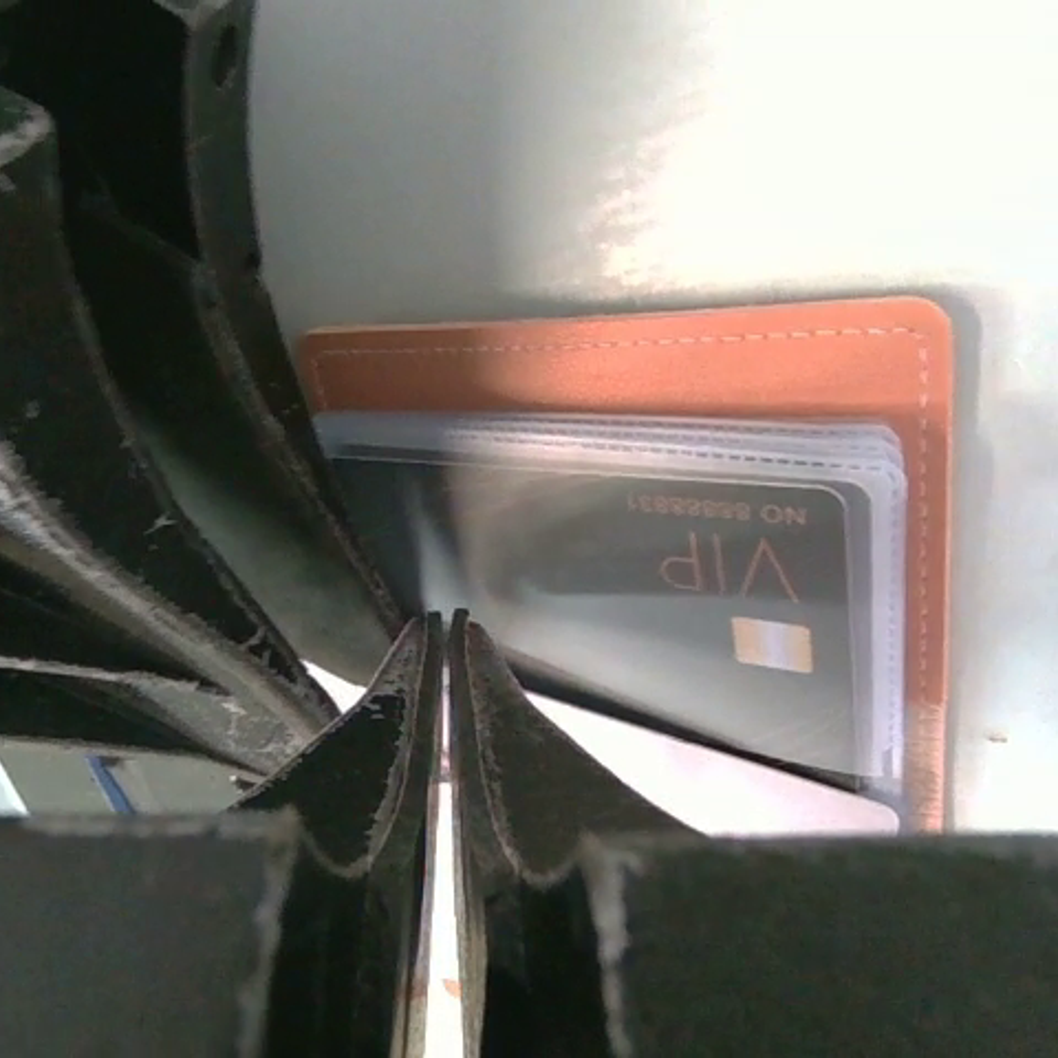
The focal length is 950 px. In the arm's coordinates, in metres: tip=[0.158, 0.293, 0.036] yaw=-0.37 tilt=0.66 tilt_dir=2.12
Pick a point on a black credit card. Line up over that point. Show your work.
Black credit card: at (655, 589)
Where the gripper would land: (494, 588)
Gap right in the image ≈ 0.028 m
Gap up in the image ≈ 0.010 m
Image right, in the arm's axes = (cos(yaw), sin(yaw)) = (cos(-0.37), sin(-0.37)) = (0.932, -0.362)
Image up, in the arm's axes = (-sin(yaw), cos(yaw)) = (0.362, 0.932)
Move = gap right * image right + gap up * image up = 0.028 * (0.932, -0.362) + 0.010 * (0.362, 0.932) = (0.030, -0.001) m
New position = tip + move = (0.158, 0.293) + (0.030, -0.001) = (0.188, 0.292) m
Length of the move = sqrt(0.030^2 + (-0.001)^2) = 0.030 m
Lined up before the move (within 0.02 m)? 0.030 >= 0.02, so no
